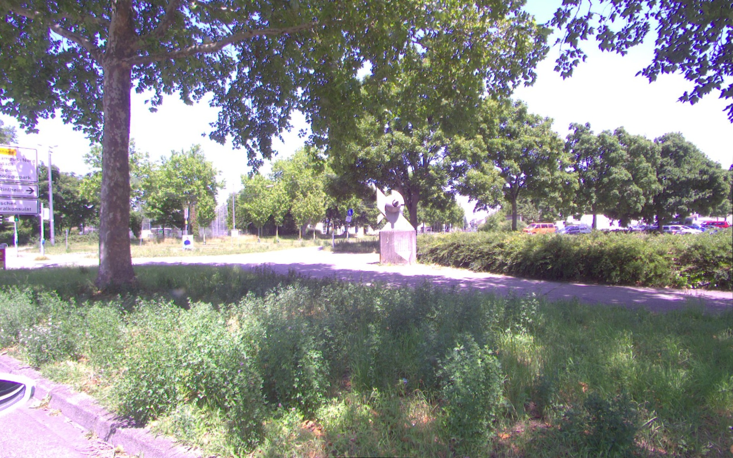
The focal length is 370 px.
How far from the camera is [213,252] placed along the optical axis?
25.3 m

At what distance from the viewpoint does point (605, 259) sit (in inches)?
382

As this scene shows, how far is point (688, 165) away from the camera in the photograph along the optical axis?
33.4 metres

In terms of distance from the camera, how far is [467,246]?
14.0 m

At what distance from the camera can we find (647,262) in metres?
9.24

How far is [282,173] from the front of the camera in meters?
70.1

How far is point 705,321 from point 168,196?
6264cm

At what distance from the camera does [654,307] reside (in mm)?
7008

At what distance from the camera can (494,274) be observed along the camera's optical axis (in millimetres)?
12109

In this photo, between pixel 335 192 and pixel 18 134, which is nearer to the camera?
pixel 335 192

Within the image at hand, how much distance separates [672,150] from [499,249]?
3085cm

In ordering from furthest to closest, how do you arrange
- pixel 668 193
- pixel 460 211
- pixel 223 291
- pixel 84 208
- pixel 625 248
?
1. pixel 460 211
2. pixel 84 208
3. pixel 668 193
4. pixel 625 248
5. pixel 223 291

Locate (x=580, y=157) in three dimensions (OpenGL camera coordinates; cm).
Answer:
(1835, 647, -3226)

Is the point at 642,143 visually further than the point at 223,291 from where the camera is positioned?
Yes

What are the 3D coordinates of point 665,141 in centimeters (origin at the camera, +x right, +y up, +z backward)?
(2804, 851, -3521)

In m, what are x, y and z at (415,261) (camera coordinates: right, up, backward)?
(2.13, -1.06, -16.39)

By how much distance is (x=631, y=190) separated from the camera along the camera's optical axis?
28677 mm

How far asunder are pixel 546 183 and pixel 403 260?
18601 mm

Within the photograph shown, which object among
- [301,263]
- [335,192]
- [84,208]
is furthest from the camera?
[84,208]

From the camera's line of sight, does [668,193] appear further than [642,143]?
Yes

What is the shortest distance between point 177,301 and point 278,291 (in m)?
1.85

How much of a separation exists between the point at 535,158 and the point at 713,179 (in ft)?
55.7

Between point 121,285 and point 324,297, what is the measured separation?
15.0 feet
